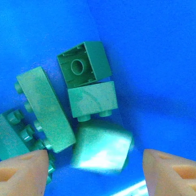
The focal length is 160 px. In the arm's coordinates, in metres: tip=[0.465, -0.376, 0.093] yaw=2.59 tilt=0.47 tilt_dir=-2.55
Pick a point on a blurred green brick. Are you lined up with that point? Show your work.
Blurred green brick: at (101, 149)
Spot straight below the gripper: (87, 144)
Gap right in the picture ≈ 0.010 m
Gap up in the picture ≈ -0.005 m
Picture right, in the arm's axes = (cos(yaw), sin(yaw)) = (cos(2.59), sin(2.59)) = (-0.852, 0.524)
Picture up, in the arm's axes = (-sin(yaw), cos(yaw)) = (-0.524, -0.852)
Move = gap right × picture right + gap up × picture up = 0.010 × (-0.852, 0.524) + (-0.005) × (-0.524, -0.852) = (-0.006, 0.010) m
Goal = tip + move = (0.465, -0.376) + (-0.006, 0.010) = (0.459, -0.366) m
Length of the move = √((-0.006)² + 0.010²) = 0.012 m
Lined up (within 0.02 m)? 0.012 < 0.02, so yes
